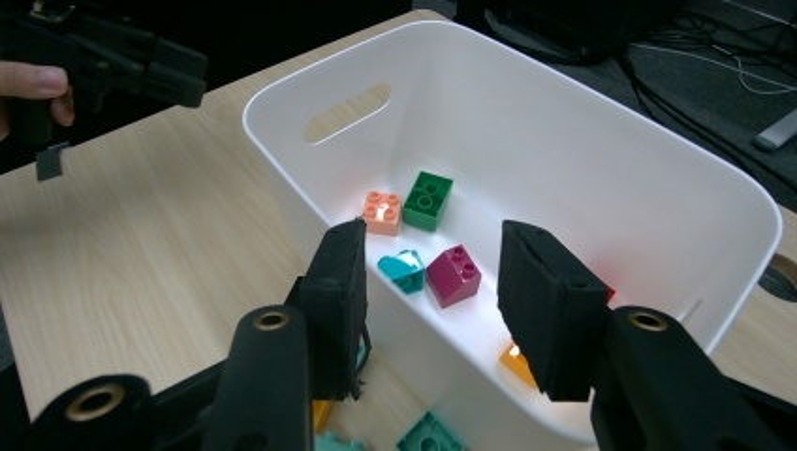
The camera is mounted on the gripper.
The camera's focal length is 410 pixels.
### Does the magenta sloped brick at pixel column 453, row 275 measure under 7.3 cm across? Yes or no?
Yes.

### In terms of the image's left and right, which way does the salmon brick at pixel column 382, row 213 go to reach the bin at pixel column 658, row 188?
Right.

### In relation to the bin at pixel column 658, row 188, is the magenta sloped brick at pixel column 453, row 275 right or left in the image?
Left.

### To get the bin at pixel column 658, row 188 over to the green brick at pixel column 429, row 200, would it have to go right or left in the image?
Left.

### Is the green brick at pixel column 429, row 200 wider than 5.8 cm in width? Yes or no?
No.

### Hey, can you tell me if the salmon brick at pixel column 382, row 213 is narrower than 6 cm? Yes or no?
Yes.

